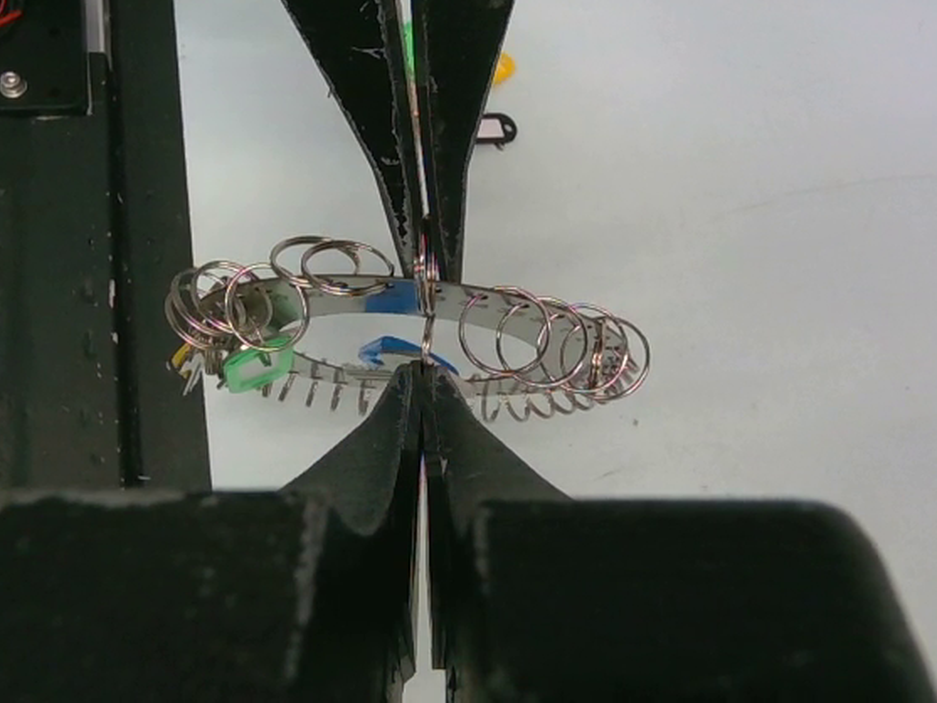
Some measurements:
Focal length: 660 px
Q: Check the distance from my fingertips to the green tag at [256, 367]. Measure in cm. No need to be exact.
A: about 9 cm
